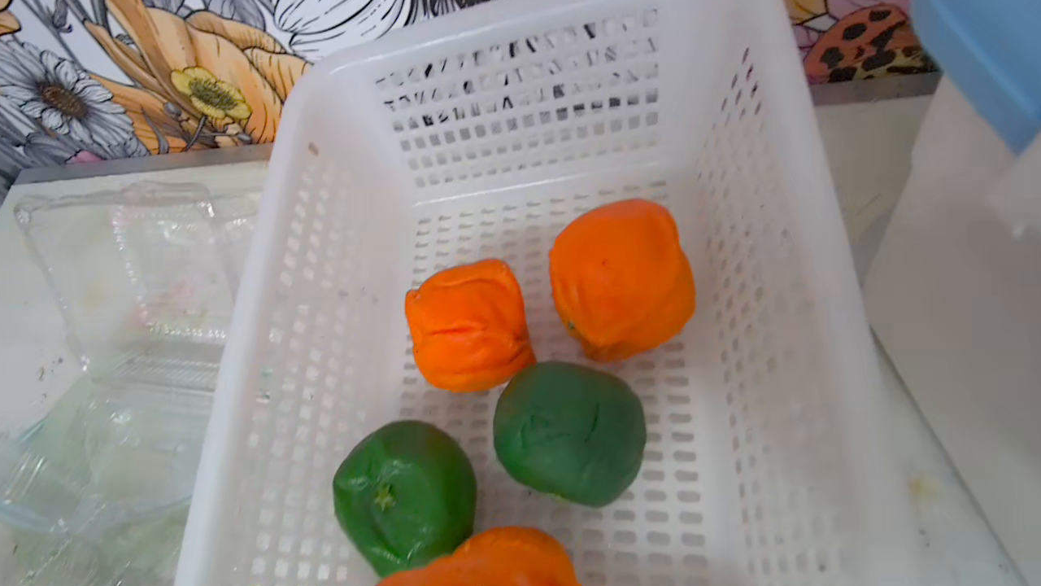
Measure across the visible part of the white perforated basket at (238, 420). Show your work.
Actual size: about 26.8 cm
Opposite edges: (219, 379), (881, 379)
Apparent size = 881 - 219 = 662 px
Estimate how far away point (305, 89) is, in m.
0.327
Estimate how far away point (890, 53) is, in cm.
33.6
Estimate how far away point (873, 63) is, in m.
0.345
